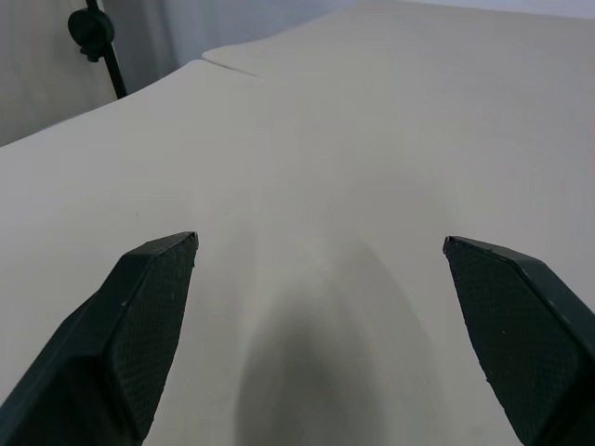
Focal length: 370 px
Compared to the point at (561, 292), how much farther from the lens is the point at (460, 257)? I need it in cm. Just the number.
2.9
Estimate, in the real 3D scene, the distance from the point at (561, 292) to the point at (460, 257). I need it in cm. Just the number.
3.0
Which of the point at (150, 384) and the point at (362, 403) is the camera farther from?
point at (362, 403)
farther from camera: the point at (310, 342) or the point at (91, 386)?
point at (310, 342)
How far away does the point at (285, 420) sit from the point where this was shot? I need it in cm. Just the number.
11.2
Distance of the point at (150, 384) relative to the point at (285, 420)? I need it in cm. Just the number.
5.6
